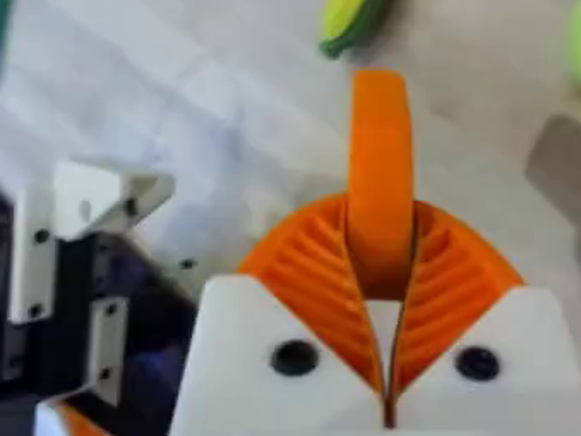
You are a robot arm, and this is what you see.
Q1. Figure out the depth difference between the spot at pixel column 129, row 239 and the closer spot at pixel column 347, row 95
(Unit: cm) Answer in a sentence.
A1. The depth of the spot at pixel column 129, row 239 exceeds that of the spot at pixel column 347, row 95 by 16.4 centimeters.

Q2. Figure out the depth difference between the spot at pixel column 206, row 175 and the closer spot at pixel column 347, row 124
(Unit: cm) Answer in a sentence.
A2. The depth of the spot at pixel column 206, row 175 exceeds that of the spot at pixel column 347, row 124 by 9.5 centimeters.

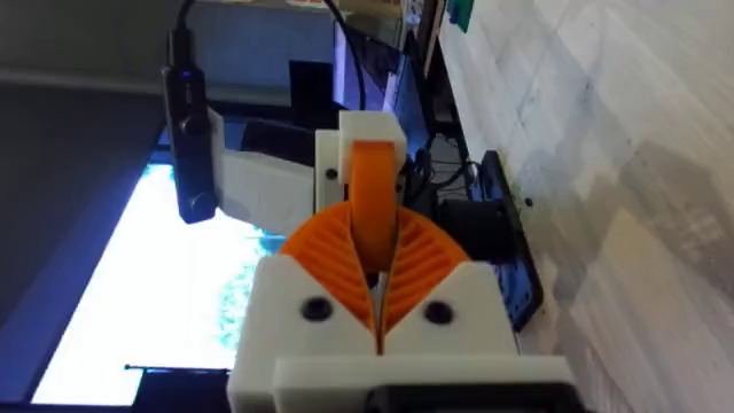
Q3. Figure out the depth difference between the spot at pixel column 96, row 36 and the closer spot at pixel column 216, row 324
(Unit: cm) Answer in a sentence.
A3. The depth of the spot at pixel column 96, row 36 exceeds that of the spot at pixel column 216, row 324 by 81.8 centimeters.

Q4. Figure out the depth difference between the spot at pixel column 34, row 216 and the closer spot at pixel column 357, row 98
(Unit: cm) Answer in a sentence.
A4. The depth of the spot at pixel column 34, row 216 exceeds that of the spot at pixel column 357, row 98 by 138.3 centimeters.

